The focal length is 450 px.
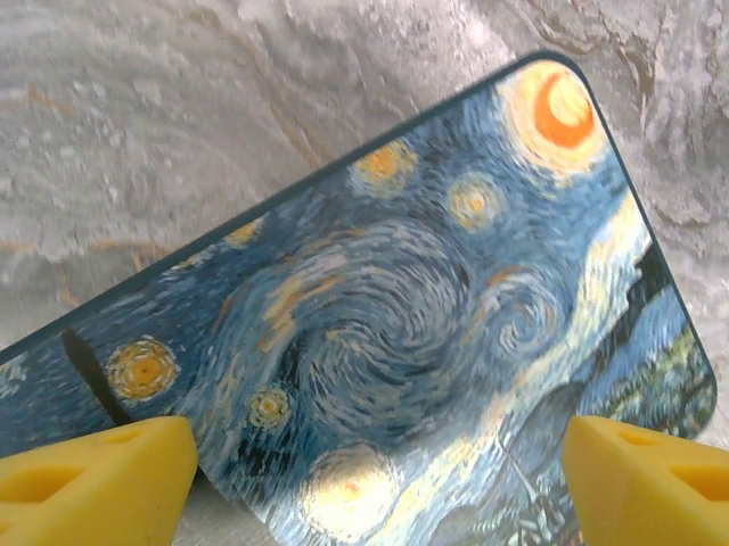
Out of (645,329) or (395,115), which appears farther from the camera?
(395,115)

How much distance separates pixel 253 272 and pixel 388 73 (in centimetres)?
12.3

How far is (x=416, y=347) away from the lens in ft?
0.358

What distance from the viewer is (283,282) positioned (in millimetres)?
100

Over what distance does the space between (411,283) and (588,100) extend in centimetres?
7.2

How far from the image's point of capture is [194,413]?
0.318 ft

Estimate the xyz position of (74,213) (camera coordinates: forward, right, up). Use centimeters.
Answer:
(15.2, -10.1, 2.1)

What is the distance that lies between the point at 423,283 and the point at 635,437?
0.174ft

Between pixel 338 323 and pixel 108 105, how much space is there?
0.394 ft

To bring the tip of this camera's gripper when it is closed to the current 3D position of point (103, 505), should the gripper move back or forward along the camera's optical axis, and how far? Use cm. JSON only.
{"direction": "back", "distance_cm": 2.8}

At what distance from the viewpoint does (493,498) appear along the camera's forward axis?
117 mm

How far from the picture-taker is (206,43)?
0.533 feet

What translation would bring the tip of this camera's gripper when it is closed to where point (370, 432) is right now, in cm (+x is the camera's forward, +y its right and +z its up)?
(1.4, -0.1, -0.3)

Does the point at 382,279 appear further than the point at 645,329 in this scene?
No

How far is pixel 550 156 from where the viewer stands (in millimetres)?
119

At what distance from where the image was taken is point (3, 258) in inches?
5.74

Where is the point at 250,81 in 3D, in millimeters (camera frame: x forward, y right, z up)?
(167, -45, 73)

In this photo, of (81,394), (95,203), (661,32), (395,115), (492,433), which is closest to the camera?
(81,394)

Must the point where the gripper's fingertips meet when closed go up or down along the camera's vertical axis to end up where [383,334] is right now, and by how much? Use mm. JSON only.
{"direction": "up", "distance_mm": 20}

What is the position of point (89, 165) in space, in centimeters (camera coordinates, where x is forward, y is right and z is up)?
(15.2, -9.7, 3.7)

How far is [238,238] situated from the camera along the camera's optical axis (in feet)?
0.321

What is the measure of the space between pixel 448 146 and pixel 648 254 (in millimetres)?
71

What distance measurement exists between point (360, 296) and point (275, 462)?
0.042m

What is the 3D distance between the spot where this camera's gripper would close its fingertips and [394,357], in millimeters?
21

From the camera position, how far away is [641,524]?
6.7 cm

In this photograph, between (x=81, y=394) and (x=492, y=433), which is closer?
(x=81, y=394)

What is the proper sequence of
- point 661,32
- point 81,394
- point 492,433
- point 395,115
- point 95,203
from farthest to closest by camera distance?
point 661,32, point 395,115, point 95,203, point 492,433, point 81,394
